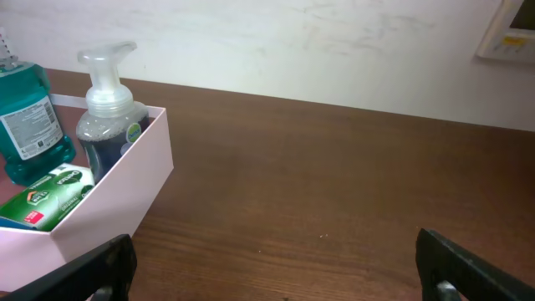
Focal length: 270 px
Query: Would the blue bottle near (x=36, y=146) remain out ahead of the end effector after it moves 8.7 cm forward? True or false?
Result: True.
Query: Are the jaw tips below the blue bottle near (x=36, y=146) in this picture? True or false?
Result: True.
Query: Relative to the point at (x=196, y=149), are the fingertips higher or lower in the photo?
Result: Lower.
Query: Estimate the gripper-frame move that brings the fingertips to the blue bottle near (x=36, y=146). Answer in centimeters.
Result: left by 26.5, then down by 5.4, then forward by 20.9
